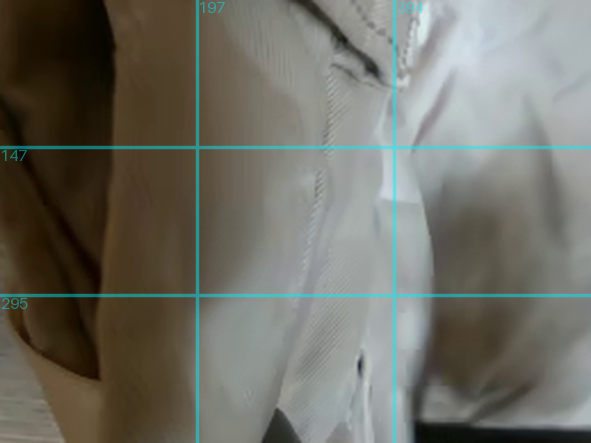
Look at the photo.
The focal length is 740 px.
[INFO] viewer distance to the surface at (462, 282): 12 inches
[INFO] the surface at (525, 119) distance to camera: 12 inches
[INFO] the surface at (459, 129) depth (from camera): 12 inches
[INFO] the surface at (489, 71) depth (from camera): 11 inches
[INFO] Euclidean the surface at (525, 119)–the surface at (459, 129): 1 inch
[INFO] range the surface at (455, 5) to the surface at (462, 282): 4 inches
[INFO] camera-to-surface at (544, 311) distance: 12 inches
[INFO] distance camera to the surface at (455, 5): 11 inches
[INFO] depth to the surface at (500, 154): 12 inches
